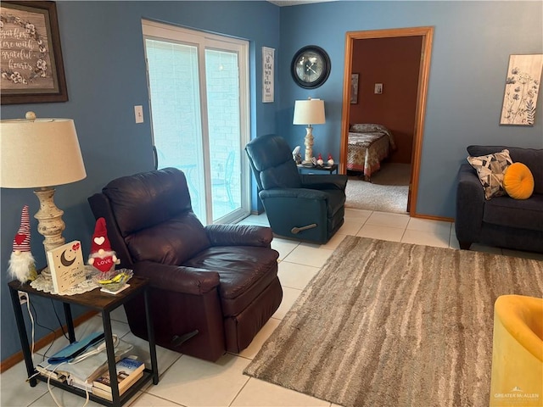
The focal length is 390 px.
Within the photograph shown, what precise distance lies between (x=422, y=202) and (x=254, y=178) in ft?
6.57

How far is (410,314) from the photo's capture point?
2656 mm

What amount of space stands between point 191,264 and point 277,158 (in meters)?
1.90

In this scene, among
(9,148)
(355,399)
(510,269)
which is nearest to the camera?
(9,148)

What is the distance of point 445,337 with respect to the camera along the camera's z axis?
2.41m

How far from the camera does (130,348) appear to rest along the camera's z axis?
2125 mm

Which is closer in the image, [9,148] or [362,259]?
[9,148]

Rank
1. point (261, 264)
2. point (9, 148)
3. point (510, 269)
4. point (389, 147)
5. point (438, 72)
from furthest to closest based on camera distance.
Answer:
point (389, 147), point (438, 72), point (510, 269), point (261, 264), point (9, 148)

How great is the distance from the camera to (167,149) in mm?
3312

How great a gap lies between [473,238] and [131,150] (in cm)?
302

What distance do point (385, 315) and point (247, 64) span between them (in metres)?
3.02

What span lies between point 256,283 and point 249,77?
2826mm

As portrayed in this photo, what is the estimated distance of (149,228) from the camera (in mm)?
2354

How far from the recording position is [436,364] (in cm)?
218

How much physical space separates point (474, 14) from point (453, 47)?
1.12ft

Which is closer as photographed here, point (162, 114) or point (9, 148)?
point (9, 148)

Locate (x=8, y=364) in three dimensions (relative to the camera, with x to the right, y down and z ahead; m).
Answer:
(-1.45, 0.89, 2.17)

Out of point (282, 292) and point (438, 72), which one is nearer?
point (282, 292)

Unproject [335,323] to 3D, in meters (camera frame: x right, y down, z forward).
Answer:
(0.42, 0.78, 2.56)

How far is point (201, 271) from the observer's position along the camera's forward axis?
1.99 metres

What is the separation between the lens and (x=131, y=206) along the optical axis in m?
2.22

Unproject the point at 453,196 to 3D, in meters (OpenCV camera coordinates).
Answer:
(2.04, -0.08, 4.41)

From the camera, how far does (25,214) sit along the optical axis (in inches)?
73.0
